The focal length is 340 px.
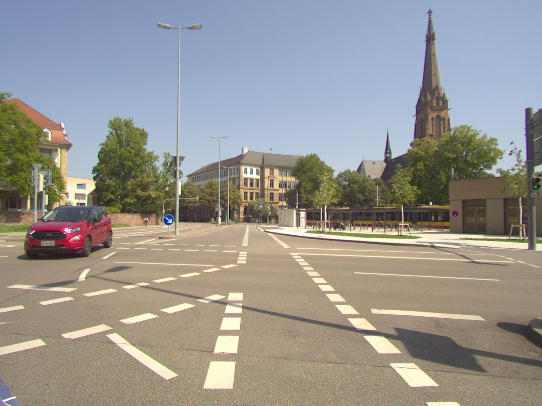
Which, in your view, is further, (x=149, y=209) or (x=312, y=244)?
(x=149, y=209)

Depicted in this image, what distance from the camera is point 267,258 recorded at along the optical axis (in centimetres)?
1105

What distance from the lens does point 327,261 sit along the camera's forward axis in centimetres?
1050

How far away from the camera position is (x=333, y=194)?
30.2 m

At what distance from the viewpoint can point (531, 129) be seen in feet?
51.7

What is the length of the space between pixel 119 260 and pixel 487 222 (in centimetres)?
2932

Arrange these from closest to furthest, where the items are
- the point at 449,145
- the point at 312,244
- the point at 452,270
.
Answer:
the point at 452,270 → the point at 312,244 → the point at 449,145

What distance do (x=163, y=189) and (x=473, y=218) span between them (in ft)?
193

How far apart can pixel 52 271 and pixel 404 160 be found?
271 feet

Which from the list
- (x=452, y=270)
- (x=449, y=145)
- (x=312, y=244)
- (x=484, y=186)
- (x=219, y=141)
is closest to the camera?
(x=452, y=270)

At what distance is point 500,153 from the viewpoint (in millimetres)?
67566

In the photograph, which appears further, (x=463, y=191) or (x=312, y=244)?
(x=463, y=191)

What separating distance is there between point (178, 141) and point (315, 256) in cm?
1185

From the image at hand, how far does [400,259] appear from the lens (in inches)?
439

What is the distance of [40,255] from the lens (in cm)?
1032

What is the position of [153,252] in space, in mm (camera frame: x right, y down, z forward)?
(-4405, 1809, 12377)

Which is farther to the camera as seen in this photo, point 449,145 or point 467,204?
point 449,145

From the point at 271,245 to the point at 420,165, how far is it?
72089 mm

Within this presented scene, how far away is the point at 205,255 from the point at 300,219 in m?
43.1

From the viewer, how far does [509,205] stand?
91.4ft

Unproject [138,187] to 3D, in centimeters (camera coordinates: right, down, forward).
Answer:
(-2663, -294, 6628)

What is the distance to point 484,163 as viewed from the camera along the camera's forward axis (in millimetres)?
74320

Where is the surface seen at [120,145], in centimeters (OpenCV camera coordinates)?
(-3193, -1186, 6946)
